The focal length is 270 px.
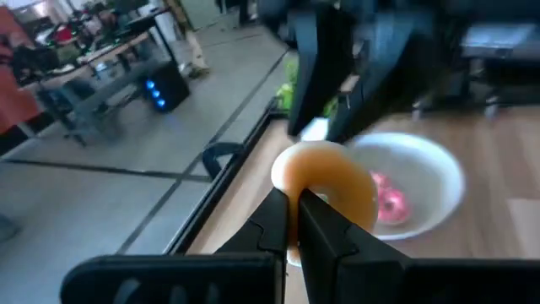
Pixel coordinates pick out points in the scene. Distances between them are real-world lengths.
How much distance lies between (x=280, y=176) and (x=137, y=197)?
2.398 meters

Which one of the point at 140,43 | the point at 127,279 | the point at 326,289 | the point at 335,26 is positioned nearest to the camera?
the point at 127,279

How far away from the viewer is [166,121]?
10.814 ft

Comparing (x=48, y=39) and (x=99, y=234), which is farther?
(x=48, y=39)

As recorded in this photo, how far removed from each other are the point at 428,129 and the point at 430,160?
102 mm

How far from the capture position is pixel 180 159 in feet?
8.163

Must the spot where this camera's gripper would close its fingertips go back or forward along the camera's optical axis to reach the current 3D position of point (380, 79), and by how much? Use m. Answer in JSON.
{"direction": "forward", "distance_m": 0.031}

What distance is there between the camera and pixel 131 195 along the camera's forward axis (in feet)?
7.427

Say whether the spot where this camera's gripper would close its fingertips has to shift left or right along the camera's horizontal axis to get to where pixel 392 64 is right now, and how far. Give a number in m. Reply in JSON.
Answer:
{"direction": "right", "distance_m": 0.051}

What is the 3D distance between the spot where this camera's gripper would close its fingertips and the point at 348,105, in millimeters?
68

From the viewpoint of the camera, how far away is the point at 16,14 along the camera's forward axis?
327.7cm

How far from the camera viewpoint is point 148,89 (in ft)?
10.979

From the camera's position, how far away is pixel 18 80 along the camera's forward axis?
3.037 metres

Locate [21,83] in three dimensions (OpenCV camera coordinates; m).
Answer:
(-2.799, -0.804, 3.025)

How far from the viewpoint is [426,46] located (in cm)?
13.3

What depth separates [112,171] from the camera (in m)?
2.688

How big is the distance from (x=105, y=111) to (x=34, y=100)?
1047 mm

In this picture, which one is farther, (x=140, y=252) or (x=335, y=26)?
(x=140, y=252)

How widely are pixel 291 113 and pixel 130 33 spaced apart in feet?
13.891

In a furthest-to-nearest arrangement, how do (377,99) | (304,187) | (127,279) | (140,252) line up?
(140,252) > (377,99) > (304,187) > (127,279)

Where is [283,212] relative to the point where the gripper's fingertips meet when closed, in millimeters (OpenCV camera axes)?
(-7, -2, -28)

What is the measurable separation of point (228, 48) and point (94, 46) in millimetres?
2283

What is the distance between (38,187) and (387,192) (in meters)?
3.689

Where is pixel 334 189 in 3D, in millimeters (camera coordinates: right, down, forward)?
(25, 13, 107)

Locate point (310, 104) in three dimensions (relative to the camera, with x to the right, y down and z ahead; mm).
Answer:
(25, -32, 174)

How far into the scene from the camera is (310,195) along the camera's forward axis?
9.6 cm

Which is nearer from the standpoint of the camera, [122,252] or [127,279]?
[127,279]
